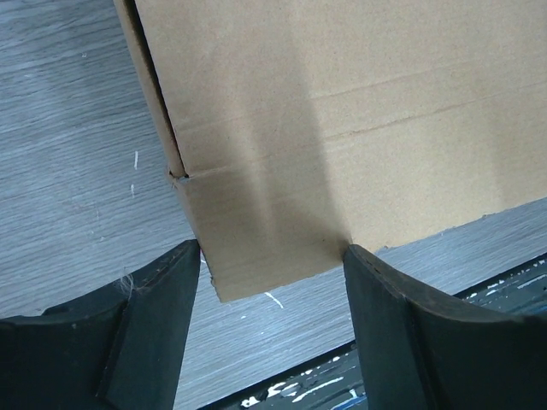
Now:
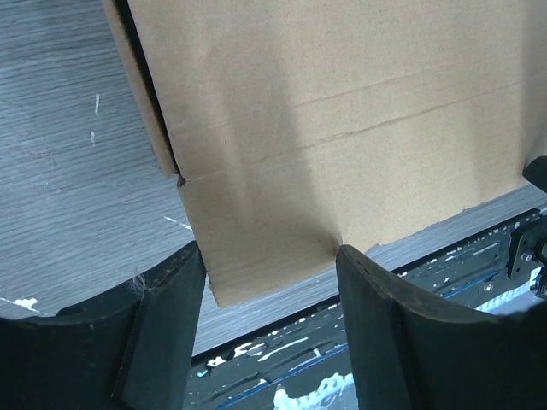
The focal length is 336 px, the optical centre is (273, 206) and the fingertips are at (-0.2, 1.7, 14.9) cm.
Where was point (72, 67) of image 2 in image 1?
[115, 130]
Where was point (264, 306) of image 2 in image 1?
[296, 344]
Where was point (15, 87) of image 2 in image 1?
[69, 150]
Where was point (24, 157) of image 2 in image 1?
[74, 210]
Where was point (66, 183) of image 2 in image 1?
[109, 231]
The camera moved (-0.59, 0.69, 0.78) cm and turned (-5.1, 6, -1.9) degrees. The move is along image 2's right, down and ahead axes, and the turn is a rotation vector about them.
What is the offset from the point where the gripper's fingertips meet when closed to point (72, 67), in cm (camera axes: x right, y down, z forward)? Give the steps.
In image 1: (115, 130)
Lens distortion: small, but the parallax is too slight for a reliable depth
Estimated depth ~ 16.1 cm
Right of the camera ~ -9.8 cm
Down from the camera ~ -6.8 cm
From the fingertips = (right, down, depth) - fingertips = (-9.8, -6.8, 16.1) - (-0.2, 1.7, 14.9) = (-9.6, -8.5, 1.2) cm
Is that point where the fingertips would close? no
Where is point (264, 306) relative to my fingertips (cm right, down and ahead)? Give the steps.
In image 1: (296, 344)
Lens distortion: small
Without the rotation = (296, 344) rotated by (5.1, -6, 1.9) degrees = (257, 310)
Parallax in x = 257 - 264 = -7 px, too small to triangulate
Estimated depth ~ 27.5 cm
Right of the camera = (x - centre x) * depth / focal length = (264 - 273) * 27.5 / 336 = -0.7 cm
Down from the camera = (y - centre y) * depth / focal length = (306 - 206) * 27.5 / 336 = 8.2 cm
From the fingertips = (right, down, depth) - fingertips = (-0.7, 8.2, 27.5) - (-0.2, 1.7, 14.9) = (-0.5, 6.5, 12.6) cm
Is that point where the fingertips would close? no
